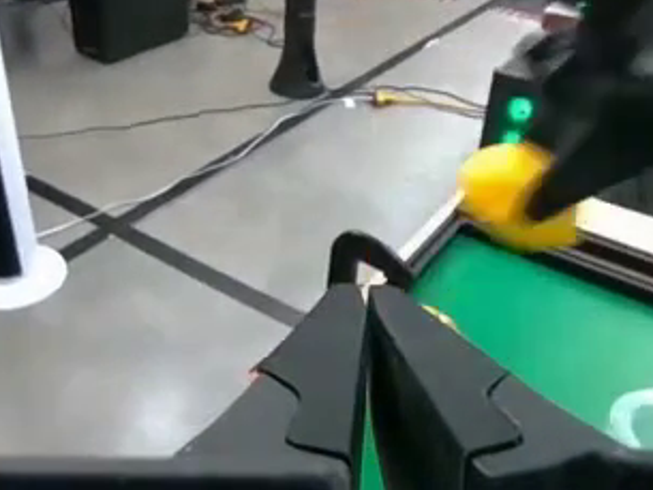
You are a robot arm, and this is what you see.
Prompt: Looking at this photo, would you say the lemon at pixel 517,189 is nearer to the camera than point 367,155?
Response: Yes

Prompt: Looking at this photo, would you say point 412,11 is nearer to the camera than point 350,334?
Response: No

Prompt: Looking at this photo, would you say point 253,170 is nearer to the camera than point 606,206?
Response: No

